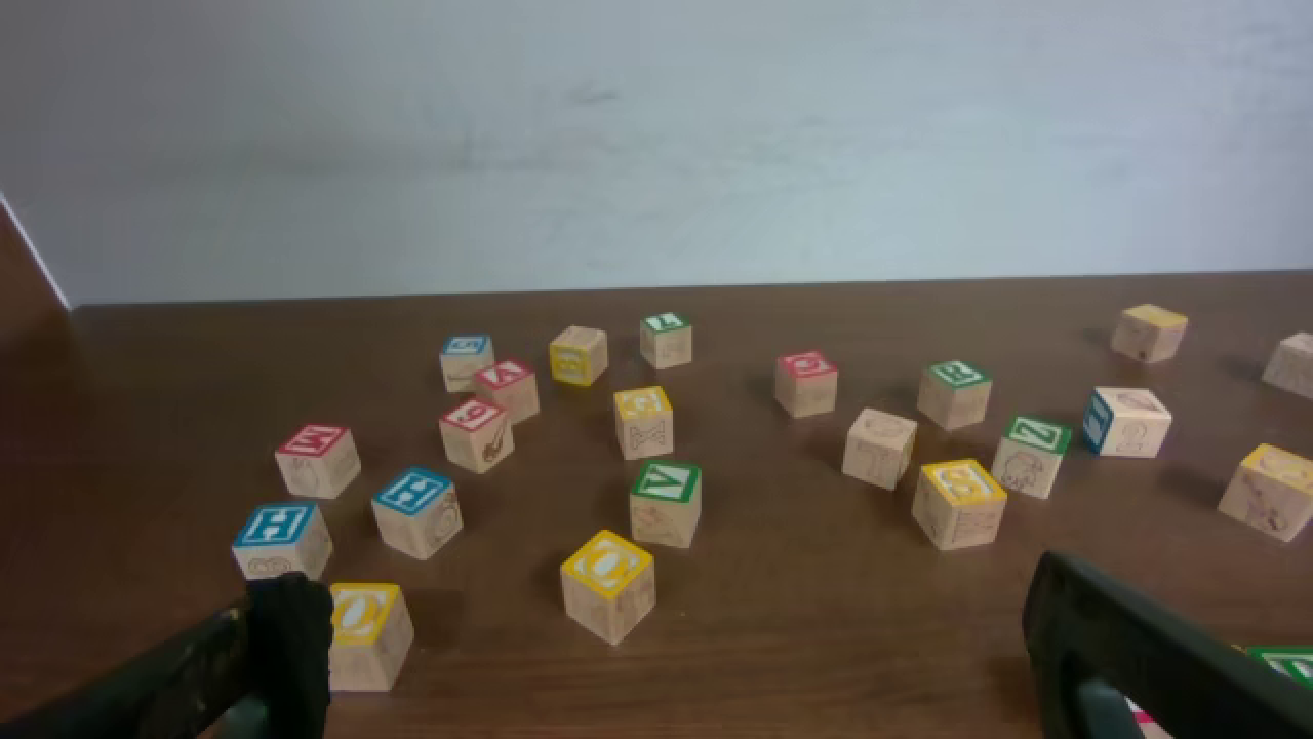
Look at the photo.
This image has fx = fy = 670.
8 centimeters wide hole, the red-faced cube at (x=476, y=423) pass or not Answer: Yes.
